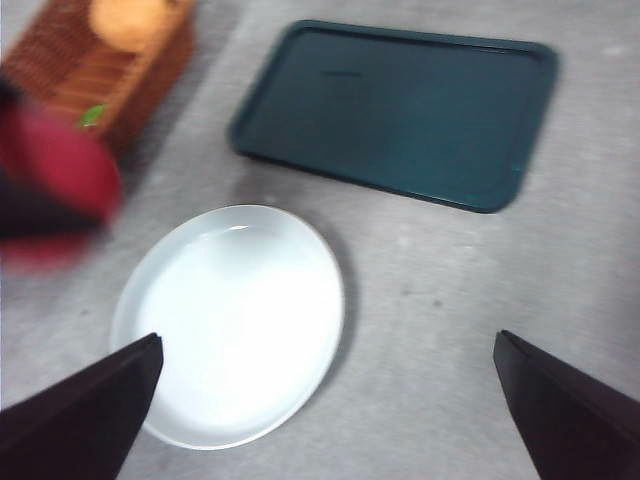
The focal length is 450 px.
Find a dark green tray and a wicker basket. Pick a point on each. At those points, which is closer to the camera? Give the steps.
Dark green tray: pixel (423, 115), depth ≈ 38.8 cm
Wicker basket: pixel (61, 64), depth ≈ 51.5 cm
Compare the depths: 38.8 < 51.5
Closer to the camera: dark green tray
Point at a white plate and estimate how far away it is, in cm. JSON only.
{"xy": [238, 290], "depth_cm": 36.2}
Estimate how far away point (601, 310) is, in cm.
29.6
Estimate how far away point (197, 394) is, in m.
0.335
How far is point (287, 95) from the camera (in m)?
0.435
